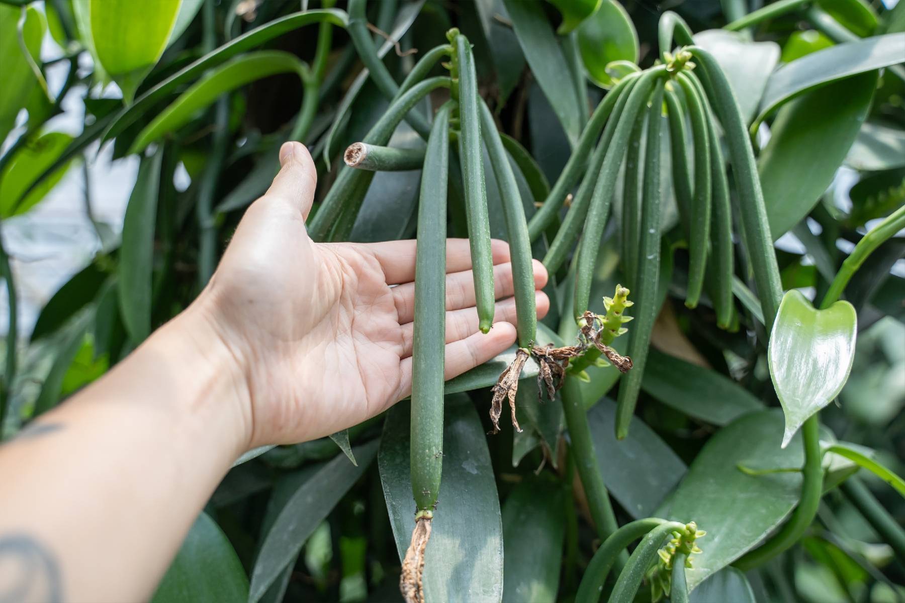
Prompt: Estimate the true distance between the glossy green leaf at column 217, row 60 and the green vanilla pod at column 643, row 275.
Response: Close to 26.8 centimetres.

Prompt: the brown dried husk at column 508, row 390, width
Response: About 1.1 centimetres, judging by the image.

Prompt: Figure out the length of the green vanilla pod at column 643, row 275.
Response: Roughly 17.4 centimetres.

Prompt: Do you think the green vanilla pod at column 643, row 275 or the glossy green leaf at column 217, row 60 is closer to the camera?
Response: The green vanilla pod sits closer.

